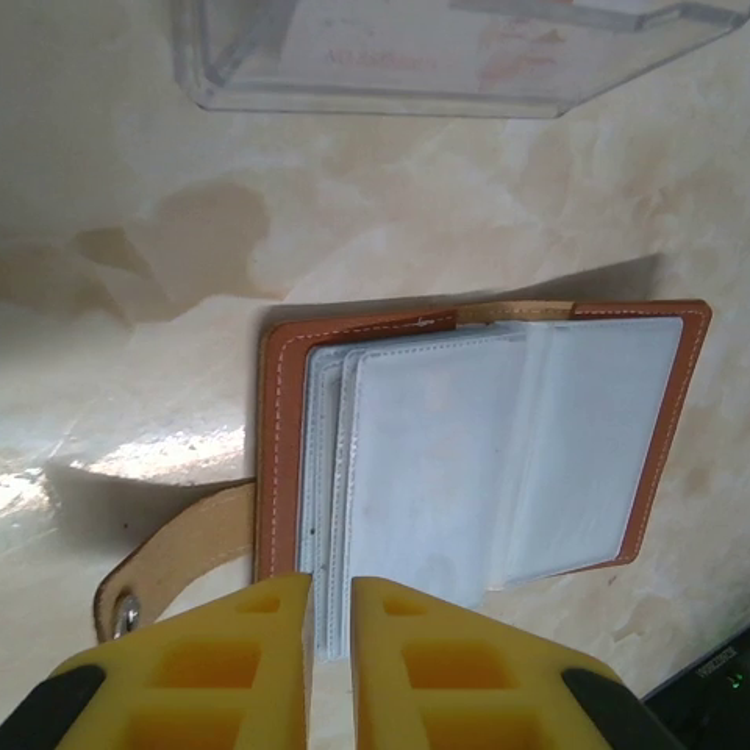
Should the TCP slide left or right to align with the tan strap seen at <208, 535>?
left
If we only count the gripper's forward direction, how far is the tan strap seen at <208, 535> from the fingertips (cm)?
approx. 4.9 cm
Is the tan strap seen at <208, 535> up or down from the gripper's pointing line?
down
